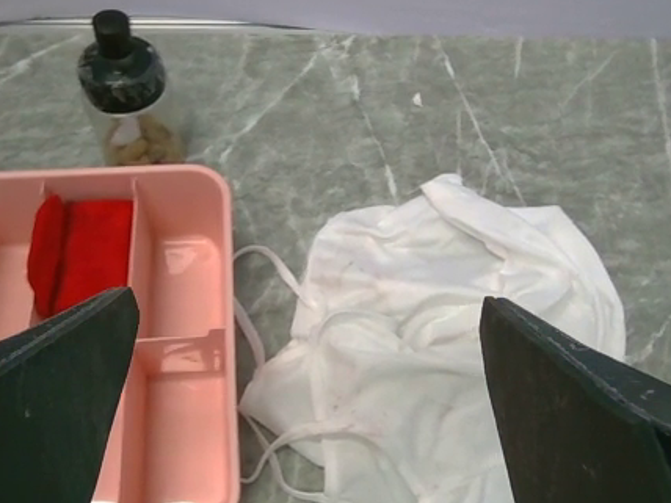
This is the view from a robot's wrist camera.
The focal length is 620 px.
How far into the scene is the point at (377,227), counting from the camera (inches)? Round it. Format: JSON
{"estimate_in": 19}
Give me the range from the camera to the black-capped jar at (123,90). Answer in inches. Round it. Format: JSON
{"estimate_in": 16}
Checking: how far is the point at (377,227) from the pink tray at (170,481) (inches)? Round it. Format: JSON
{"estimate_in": 9}
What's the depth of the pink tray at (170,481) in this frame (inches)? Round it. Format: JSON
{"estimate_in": 15}
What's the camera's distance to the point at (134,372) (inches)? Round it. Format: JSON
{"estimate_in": 15}
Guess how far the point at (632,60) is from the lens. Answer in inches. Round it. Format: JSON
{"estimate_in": 25}
